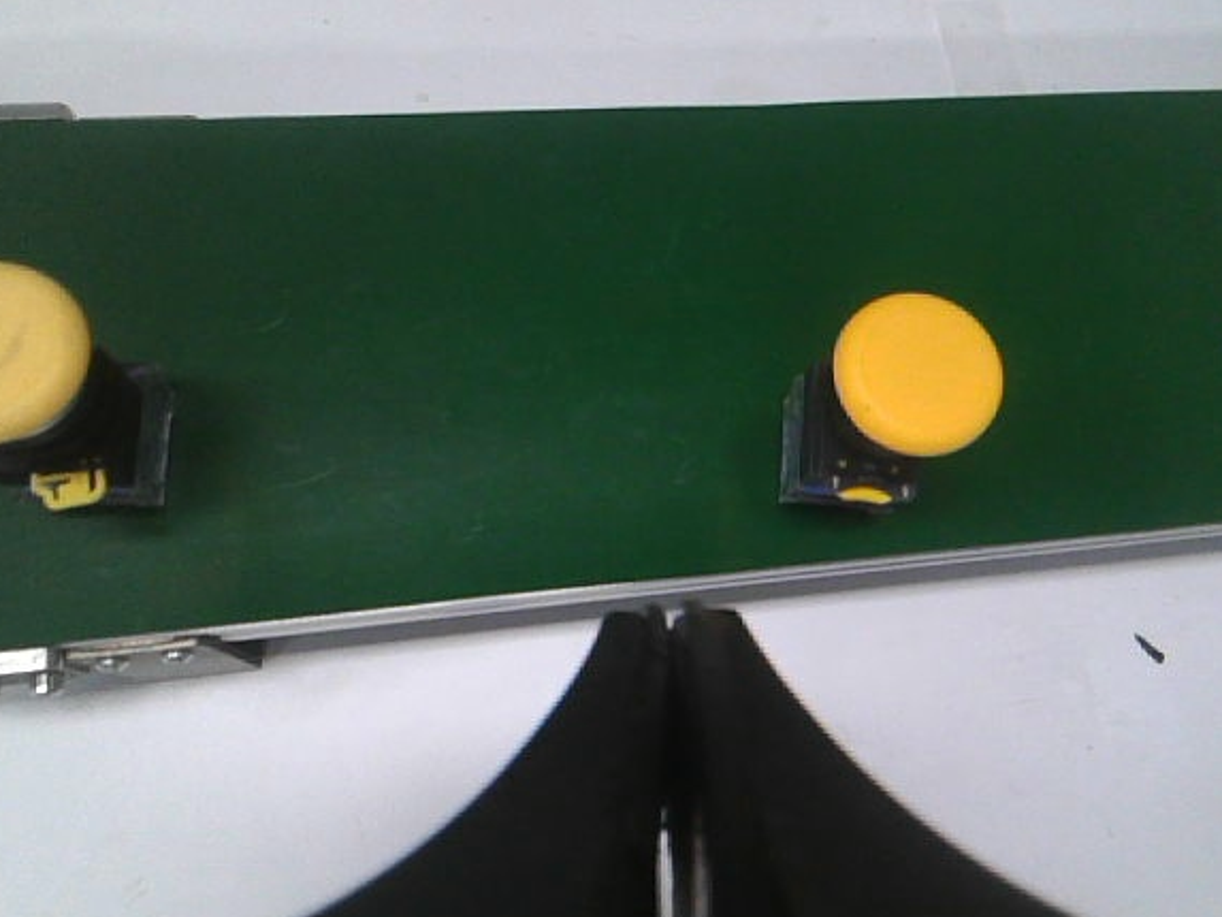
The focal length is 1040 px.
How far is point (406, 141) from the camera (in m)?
0.31
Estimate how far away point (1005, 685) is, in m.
0.36
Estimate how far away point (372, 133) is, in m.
0.31
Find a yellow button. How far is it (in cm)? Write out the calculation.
Location: (915, 361)
Endpoints: (834, 374), (1001, 374)
Size in pixels = 1001 - 834 = 167 px
Actual size ≈ 3.8 cm
Distance from the camera = focal length × actual size / size in pixels = 1040 × 3.8 / 167 = 23.7 cm
